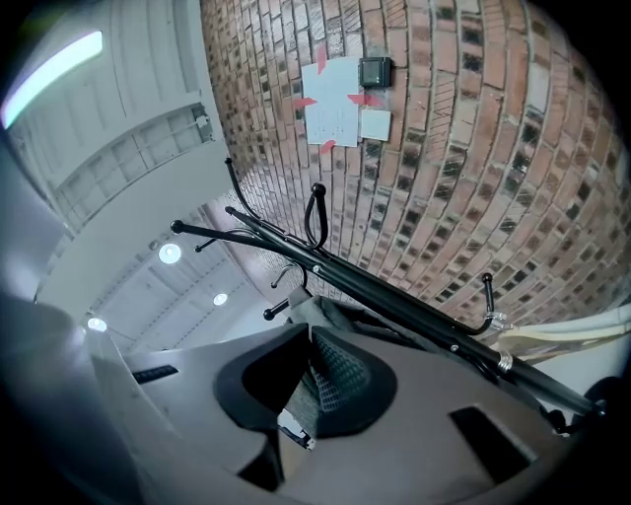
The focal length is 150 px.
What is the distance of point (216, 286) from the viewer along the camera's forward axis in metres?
4.90

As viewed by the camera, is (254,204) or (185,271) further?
(185,271)

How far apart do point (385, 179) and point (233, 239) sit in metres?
0.48

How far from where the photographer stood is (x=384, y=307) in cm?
20.0

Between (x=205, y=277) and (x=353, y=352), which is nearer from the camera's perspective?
(x=353, y=352)

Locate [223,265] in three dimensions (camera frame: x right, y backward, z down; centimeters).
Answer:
(-316.4, -487.1, 59.0)

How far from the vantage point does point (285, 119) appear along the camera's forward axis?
0.51m

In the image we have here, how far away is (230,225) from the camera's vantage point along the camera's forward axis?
2.22 meters

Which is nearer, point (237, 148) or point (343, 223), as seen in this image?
point (343, 223)

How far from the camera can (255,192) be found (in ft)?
3.42

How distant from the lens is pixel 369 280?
229mm

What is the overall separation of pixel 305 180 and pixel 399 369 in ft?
2.40

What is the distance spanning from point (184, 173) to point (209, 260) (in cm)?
448.5

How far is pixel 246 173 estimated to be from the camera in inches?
37.43

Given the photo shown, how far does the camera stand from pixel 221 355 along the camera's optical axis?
0.06 metres

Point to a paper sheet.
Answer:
[335,108]

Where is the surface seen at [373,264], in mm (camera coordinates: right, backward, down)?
(315, -730, 79)

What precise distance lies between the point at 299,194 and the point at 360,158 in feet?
1.28

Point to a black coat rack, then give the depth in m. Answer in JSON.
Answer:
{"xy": [394, 295], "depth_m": 0.206}
